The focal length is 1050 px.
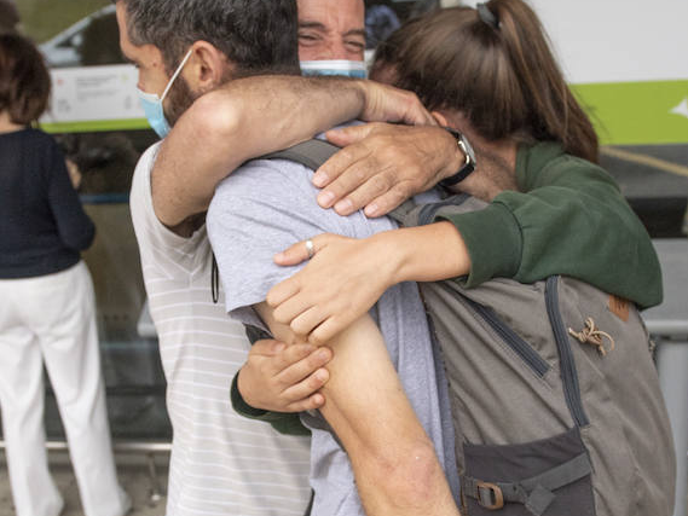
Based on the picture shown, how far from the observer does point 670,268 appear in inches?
138

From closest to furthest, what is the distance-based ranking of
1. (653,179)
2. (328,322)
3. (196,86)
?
(328,322)
(196,86)
(653,179)

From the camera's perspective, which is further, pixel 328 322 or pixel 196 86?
pixel 196 86

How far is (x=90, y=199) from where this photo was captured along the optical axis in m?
4.67

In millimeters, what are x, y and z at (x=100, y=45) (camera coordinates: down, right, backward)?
(-878, -1011, -4403)

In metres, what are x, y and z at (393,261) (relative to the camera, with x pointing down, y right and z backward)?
(0.01, 0.06, -1.28)

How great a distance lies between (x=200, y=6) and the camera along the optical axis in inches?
56.4

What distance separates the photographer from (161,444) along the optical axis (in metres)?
4.27

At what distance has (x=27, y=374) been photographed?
4080mm

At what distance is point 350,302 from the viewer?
4.09 ft

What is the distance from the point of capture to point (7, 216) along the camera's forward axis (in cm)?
381

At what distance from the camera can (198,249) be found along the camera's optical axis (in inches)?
63.5

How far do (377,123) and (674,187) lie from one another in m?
2.97

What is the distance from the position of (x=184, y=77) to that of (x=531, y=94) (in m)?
0.58

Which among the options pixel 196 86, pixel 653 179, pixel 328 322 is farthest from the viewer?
pixel 653 179

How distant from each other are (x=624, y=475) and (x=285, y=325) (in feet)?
1.55

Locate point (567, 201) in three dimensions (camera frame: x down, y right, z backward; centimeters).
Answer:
(-8, 30, -146)

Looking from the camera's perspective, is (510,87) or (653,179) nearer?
(510,87)

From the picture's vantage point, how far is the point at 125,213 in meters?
4.67

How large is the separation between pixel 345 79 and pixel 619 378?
1.88ft

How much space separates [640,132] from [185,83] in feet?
9.65

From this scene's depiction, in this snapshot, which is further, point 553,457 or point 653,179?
point 653,179

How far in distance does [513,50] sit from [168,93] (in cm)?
57
